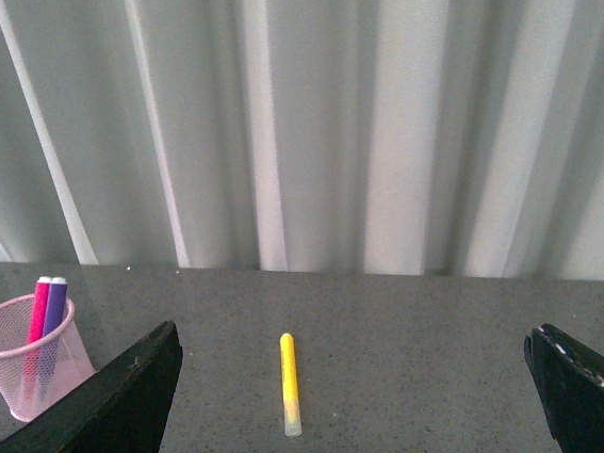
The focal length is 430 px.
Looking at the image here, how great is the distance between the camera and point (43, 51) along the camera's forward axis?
535 millimetres

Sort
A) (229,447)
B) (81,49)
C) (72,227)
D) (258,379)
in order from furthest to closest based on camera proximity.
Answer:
(72,227), (81,49), (258,379), (229,447)

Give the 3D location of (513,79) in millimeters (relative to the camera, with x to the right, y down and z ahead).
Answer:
(256, -178, 509)

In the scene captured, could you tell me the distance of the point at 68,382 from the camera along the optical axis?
0.42 m

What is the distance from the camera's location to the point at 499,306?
1.857ft

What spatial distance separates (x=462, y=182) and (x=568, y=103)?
0.539 ft

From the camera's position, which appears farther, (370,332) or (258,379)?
(370,332)

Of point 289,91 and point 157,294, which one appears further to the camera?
point 157,294

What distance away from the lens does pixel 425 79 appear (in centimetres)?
50.6

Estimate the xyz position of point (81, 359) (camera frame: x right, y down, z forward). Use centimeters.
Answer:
(-22.8, 13.8, 43.7)

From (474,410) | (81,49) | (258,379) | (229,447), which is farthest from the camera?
(81,49)

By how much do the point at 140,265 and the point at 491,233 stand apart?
0.57m

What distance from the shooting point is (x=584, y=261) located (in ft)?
2.06

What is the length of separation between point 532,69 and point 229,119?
0.39m

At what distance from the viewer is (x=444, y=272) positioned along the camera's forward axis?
2.267 feet

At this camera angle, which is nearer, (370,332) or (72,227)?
(370,332)

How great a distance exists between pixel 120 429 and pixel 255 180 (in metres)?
0.54

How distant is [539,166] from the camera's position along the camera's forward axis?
1.823ft

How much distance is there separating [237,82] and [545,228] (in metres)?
0.51

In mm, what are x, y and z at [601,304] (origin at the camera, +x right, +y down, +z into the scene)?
(410, 106, 562)

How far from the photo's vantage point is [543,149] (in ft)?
1.79

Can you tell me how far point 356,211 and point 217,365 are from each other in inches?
12.13

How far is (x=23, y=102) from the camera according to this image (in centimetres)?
61.0
